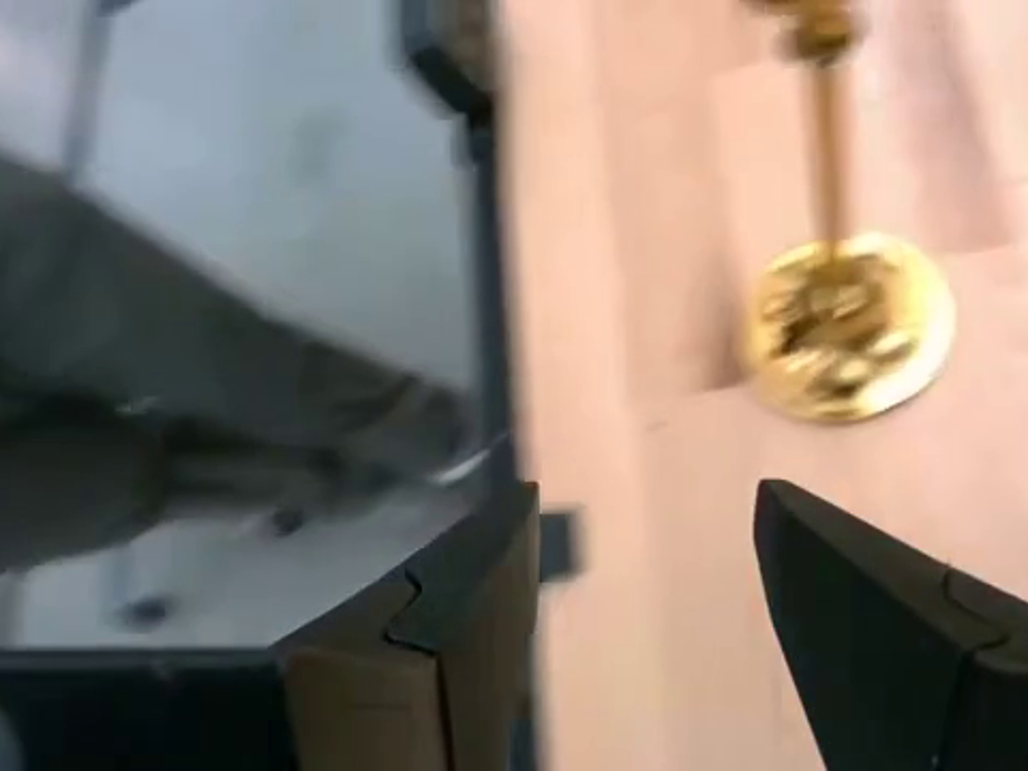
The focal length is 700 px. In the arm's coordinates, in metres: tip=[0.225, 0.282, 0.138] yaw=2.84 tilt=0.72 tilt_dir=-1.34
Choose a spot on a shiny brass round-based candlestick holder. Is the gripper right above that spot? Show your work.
Shiny brass round-based candlestick holder: pixel (849, 322)
Where the gripper would land: (782, 537)
Offset right in the picture: about 0.028 m
Offset up in the picture: about 0.072 m
Picture right, in the arm's axes = (cos(yaw), sin(yaw)) = (cos(2.84), sin(2.84)) = (-0.955, 0.297)
Picture up, in the arm's axes = (-sin(yaw), cos(yaw)) = (-0.297, -0.955)
Move = offset right * picture right + offset up * picture up = 0.028 * (-0.955, 0.297) + 0.072 * (-0.297, -0.955) = (-0.048, -0.060) m
Target = tip + move = (0.225, 0.282) + (-0.048, -0.060) = (0.177, 0.222) m
Distance to move = sqrt((-0.048)^2 + (-0.060)^2) = 0.077 m
Lined up (within 0.02 m)? 0.077 >= 0.02, so no
